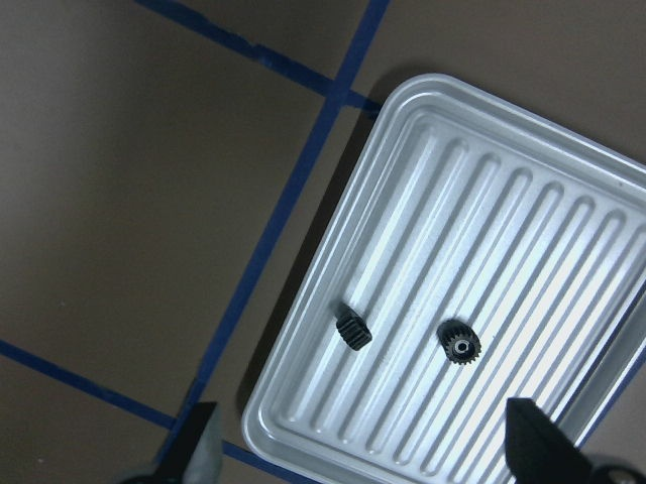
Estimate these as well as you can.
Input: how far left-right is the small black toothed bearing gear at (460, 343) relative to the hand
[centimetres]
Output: 7.1 cm to the right, approximately.
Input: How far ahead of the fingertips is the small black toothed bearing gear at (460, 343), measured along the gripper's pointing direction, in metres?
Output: 0.126 m in the pointing direction.
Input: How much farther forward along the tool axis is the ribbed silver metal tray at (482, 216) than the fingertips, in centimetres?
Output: Around 12.1 cm forward.
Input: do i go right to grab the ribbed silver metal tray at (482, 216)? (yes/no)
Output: yes
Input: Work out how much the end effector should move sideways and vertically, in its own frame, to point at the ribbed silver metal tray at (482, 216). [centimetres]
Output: The gripper should go 8.0 cm to the right and 6.0 cm up.
